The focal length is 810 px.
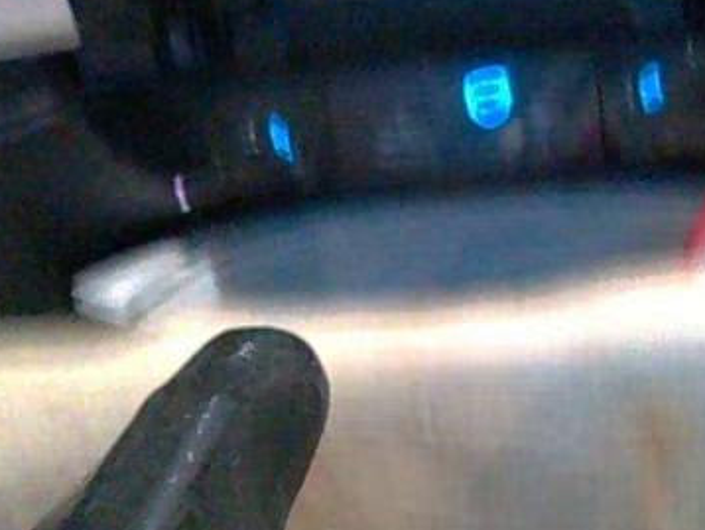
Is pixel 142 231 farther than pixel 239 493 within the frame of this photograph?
Yes

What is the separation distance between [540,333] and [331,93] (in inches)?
18.81

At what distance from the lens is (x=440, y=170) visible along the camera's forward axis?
25.17 inches

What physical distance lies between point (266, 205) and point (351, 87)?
0.373 feet

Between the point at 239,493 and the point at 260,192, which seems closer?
the point at 239,493

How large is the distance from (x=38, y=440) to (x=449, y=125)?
1.614 feet

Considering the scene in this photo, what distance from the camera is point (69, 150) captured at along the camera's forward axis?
553 millimetres

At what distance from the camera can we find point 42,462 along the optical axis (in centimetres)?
17.2

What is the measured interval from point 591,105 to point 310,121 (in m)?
0.22

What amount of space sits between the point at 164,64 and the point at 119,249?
14.0cm

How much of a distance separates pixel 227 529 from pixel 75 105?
0.55 m

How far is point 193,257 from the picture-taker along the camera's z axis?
61.4 cm

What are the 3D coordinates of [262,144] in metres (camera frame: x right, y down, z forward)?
(-0.066, -0.090, 0.626)

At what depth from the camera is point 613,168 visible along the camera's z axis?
62.9 centimetres

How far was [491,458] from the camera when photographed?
161mm

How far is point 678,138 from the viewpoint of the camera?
59.6cm

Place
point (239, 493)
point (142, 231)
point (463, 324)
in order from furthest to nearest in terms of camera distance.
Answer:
point (142, 231) > point (463, 324) > point (239, 493)

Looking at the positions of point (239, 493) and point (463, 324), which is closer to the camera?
point (239, 493)

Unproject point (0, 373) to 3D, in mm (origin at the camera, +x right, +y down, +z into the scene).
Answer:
(-74, 23, 181)

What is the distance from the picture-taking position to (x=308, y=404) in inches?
3.94

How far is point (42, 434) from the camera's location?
173 mm

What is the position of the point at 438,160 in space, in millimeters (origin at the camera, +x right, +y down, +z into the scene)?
(68, -82, 635)

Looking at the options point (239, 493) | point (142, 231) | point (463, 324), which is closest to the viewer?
point (239, 493)
